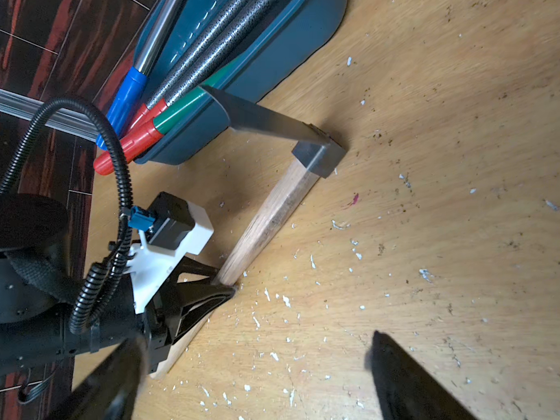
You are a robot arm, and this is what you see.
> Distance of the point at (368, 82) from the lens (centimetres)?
Relative to the camera, the point at (368, 82) sits at a depth of 24.5 centimeters.
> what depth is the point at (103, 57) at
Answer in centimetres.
In this image, the depth of the point at (103, 57) is roughly 60.5 centimeters.
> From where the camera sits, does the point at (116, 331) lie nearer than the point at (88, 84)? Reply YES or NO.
YES
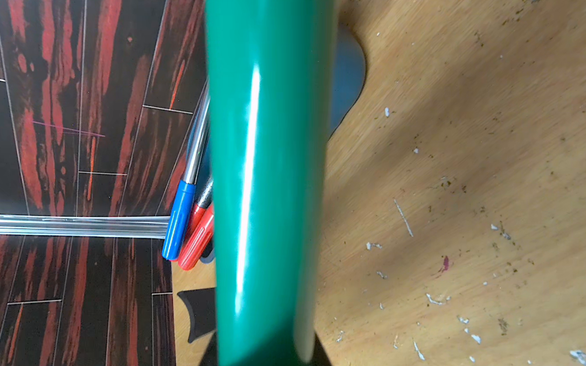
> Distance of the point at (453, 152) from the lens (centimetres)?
Relative to the camera, the point at (453, 152) sits at a depth of 22.5 centimeters.
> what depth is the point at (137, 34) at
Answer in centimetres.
In this image, the depth of the point at (137, 34) is roughly 46.7 centimeters.
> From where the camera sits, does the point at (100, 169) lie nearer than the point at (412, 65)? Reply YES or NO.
NO
